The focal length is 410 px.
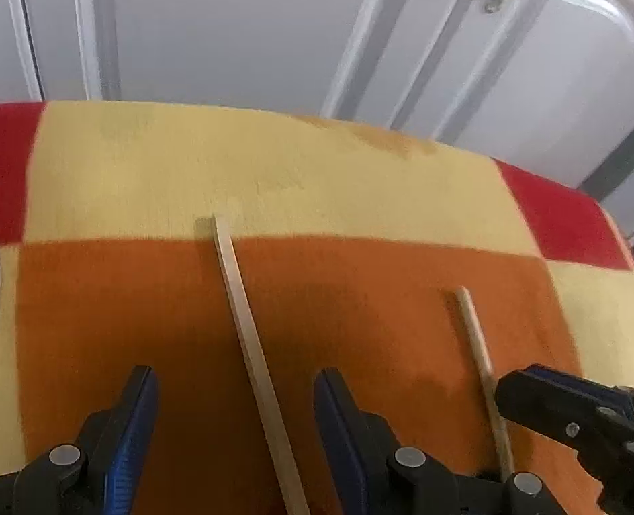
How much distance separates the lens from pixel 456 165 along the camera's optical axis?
0.233 meters

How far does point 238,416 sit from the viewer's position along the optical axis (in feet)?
0.430

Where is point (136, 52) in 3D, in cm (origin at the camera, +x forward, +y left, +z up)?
(37.9, 18.5, 22.8)

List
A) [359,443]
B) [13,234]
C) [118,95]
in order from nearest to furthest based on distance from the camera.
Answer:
[359,443], [13,234], [118,95]

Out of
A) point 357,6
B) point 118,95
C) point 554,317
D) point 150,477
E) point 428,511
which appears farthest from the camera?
point 118,95

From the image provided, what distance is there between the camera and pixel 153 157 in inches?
6.80

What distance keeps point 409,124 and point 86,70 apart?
41.3 centimetres

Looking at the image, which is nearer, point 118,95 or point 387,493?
point 387,493

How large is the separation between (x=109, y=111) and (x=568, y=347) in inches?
10.76

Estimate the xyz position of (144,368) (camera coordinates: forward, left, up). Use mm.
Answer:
(106, 48, -31)

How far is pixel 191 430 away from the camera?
0.124 meters

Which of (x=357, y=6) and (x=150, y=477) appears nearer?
(x=150, y=477)

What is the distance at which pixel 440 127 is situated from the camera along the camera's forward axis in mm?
548

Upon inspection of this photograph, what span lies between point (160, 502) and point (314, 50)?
441mm

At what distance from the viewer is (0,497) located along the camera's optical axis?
55 mm

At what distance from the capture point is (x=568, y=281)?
0.222m

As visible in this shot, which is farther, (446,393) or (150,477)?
(446,393)

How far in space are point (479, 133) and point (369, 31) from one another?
248mm

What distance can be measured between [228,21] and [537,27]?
1.198ft

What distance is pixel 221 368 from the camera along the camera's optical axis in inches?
5.41

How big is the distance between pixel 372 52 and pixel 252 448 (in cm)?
43.2

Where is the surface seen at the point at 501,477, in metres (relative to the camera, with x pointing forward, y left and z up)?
(0.149, -0.085, -0.091)

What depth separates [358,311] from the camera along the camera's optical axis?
165 mm
